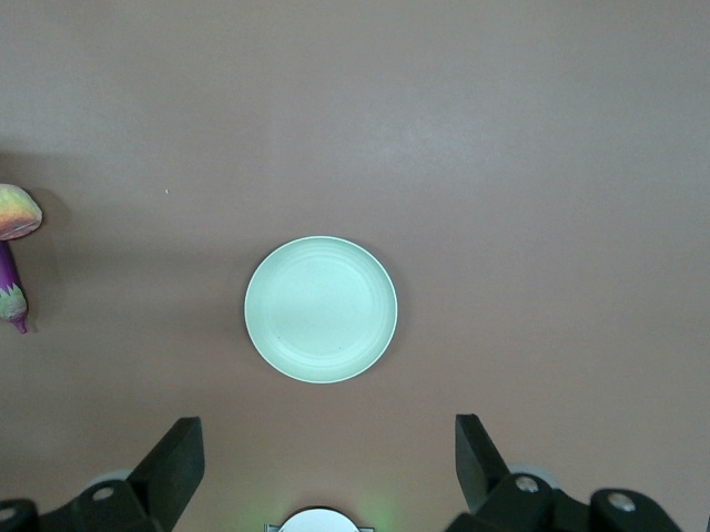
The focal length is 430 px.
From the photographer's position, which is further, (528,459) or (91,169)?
(528,459)

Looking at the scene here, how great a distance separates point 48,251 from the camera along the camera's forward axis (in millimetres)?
630

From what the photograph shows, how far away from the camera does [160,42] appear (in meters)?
0.579

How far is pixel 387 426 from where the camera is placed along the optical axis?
2.270 feet

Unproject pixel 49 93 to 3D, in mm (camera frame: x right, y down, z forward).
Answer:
(-427, -242, 589)

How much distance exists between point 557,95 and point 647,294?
0.333 m

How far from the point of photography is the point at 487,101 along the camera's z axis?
60.0 cm

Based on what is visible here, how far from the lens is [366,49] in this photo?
585mm

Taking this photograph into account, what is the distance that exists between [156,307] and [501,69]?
0.610 metres

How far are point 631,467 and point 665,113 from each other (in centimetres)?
56.6

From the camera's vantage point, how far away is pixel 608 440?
0.703 metres

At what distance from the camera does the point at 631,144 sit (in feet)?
2.014

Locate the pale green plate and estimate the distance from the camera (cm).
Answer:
[321, 309], 64.7 cm

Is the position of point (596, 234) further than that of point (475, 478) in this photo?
Yes

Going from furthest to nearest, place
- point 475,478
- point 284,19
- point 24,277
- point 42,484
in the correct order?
point 42,484
point 24,277
point 284,19
point 475,478

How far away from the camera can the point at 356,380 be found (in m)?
0.676

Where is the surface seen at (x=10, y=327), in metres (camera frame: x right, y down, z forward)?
(-0.531, 0.092, 0.651)

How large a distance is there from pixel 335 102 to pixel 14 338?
0.605 meters
